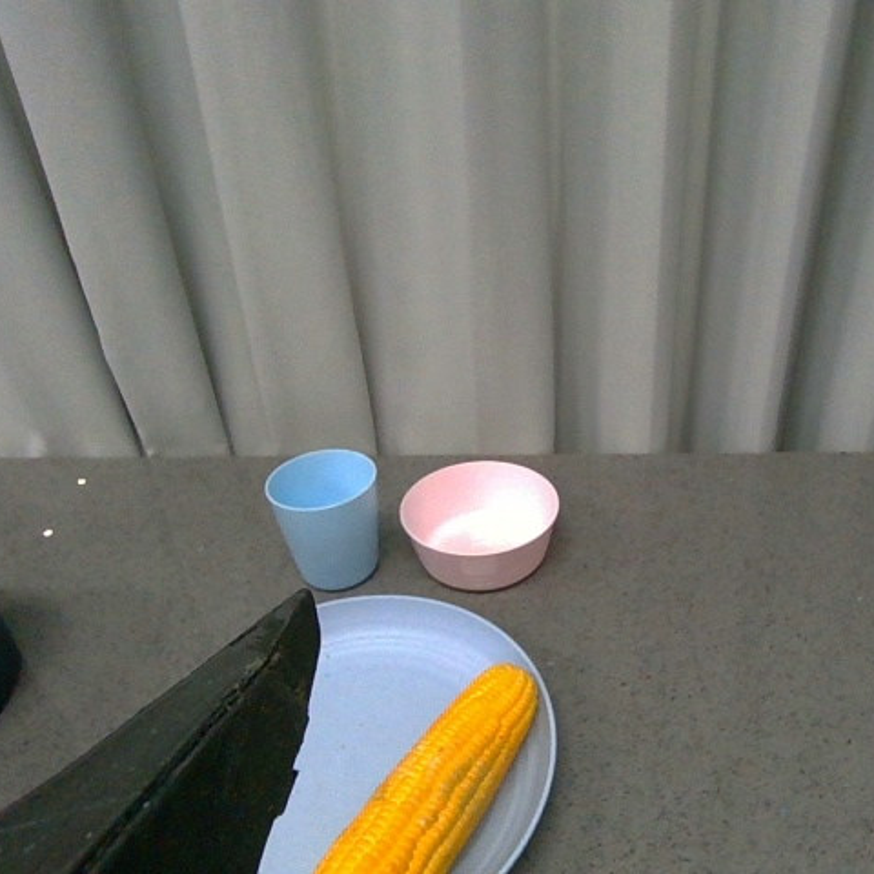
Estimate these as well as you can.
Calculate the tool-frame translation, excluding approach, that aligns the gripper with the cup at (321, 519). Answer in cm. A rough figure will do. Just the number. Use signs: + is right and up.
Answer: (-16, -22)
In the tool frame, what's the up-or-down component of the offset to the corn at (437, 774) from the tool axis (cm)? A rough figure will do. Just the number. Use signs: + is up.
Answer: -24
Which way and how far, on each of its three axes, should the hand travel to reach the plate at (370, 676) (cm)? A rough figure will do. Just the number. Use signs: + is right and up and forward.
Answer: (-12, -29, 25)
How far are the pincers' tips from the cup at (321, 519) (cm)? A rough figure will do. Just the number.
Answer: 43
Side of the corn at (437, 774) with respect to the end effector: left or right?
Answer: left
